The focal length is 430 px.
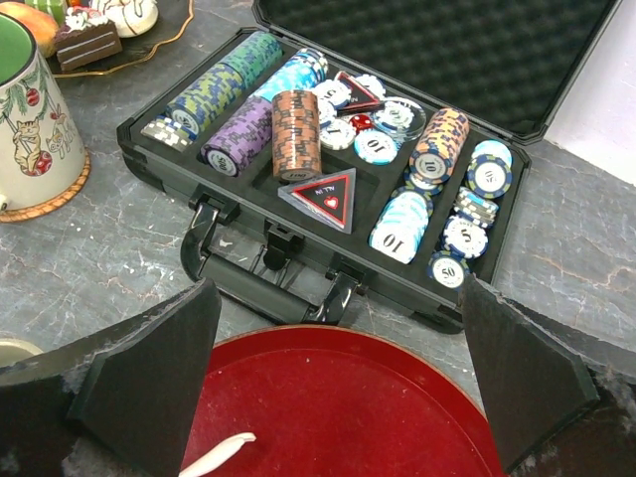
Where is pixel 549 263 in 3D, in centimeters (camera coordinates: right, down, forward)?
(23.0, 2.5, 41.3)

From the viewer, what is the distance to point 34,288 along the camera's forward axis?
33.3 centimetres

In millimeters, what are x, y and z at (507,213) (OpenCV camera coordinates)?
(169, -23, 373)

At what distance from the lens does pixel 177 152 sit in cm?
35.6

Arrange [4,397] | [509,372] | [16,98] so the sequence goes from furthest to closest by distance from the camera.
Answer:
[16,98], [509,372], [4,397]

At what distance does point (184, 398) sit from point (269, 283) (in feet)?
0.715

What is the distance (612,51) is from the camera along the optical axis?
0.439 meters

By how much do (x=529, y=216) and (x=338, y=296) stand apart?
250 millimetres

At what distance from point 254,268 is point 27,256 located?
0.176 m

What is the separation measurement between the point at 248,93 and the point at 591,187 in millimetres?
399

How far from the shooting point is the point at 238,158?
1.150 ft

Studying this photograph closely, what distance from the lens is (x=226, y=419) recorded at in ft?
0.975

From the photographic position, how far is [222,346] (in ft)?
0.991

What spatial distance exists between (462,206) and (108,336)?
32.7cm

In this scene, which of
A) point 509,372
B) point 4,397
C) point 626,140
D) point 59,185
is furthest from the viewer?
point 626,140

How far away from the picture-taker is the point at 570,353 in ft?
0.258

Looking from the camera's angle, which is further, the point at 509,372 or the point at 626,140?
the point at 626,140

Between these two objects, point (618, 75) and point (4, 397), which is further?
point (618, 75)

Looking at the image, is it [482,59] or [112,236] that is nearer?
[112,236]

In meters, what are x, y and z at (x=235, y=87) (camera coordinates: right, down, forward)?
(-0.075, -0.137, 0.396)

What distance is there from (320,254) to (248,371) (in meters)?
0.101

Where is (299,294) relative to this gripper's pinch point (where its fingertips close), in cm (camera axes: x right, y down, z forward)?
(-2.2, 2.9, 20.5)

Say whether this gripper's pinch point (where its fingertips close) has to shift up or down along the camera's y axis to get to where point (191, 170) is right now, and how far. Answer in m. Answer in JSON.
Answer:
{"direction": "up", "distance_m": 0.071}

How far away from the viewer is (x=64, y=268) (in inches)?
13.57

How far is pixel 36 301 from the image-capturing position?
1.079 feet

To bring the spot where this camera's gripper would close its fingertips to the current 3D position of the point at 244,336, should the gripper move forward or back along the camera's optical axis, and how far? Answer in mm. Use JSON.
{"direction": "forward", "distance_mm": 157}

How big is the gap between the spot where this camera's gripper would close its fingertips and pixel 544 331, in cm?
7.2
